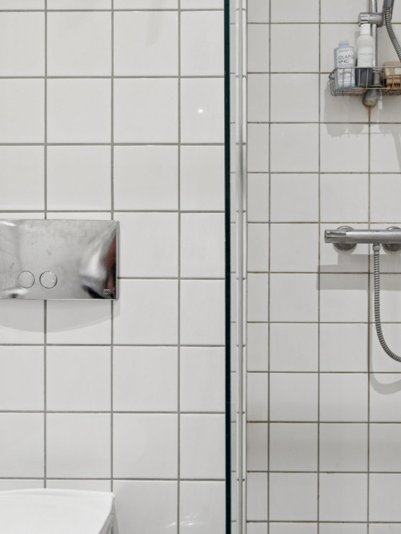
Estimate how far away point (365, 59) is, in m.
1.309
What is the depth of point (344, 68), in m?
1.325
